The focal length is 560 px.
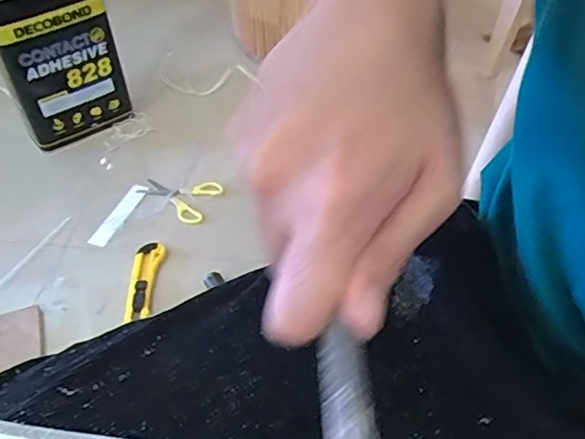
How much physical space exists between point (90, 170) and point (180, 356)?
74.9 centimetres

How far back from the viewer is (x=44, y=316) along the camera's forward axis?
68.4 centimetres

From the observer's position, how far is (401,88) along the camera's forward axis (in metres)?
0.183

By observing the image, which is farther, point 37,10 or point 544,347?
point 37,10

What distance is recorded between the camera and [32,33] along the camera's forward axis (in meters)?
0.804

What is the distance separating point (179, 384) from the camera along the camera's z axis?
21.8 centimetres

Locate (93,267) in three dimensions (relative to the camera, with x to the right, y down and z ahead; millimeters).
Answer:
(-262, 64, 737)

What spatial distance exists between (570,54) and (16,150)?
1.110 m

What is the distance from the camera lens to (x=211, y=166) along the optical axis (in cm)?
87.2

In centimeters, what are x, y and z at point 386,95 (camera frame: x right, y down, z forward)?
(3.0, -4.0, 18.2)

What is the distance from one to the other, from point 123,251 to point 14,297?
0.465 feet

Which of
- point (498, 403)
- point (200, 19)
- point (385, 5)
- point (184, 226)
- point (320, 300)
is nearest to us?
point (320, 300)

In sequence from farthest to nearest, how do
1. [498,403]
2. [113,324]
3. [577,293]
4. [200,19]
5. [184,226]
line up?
[200,19]
[184,226]
[113,324]
[498,403]
[577,293]

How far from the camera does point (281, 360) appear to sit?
240 mm

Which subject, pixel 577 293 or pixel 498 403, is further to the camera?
pixel 498 403

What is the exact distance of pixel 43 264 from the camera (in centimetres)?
73.3

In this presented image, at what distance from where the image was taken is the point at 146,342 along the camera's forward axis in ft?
0.765

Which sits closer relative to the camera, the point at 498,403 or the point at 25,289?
the point at 498,403

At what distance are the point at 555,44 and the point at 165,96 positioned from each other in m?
0.835

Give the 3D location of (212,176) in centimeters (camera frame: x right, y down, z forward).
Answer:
(-12.1, -6.5, 85.7)

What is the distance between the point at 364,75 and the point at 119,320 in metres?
0.572

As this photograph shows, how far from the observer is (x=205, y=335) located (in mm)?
244

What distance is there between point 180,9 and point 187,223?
2.524 feet
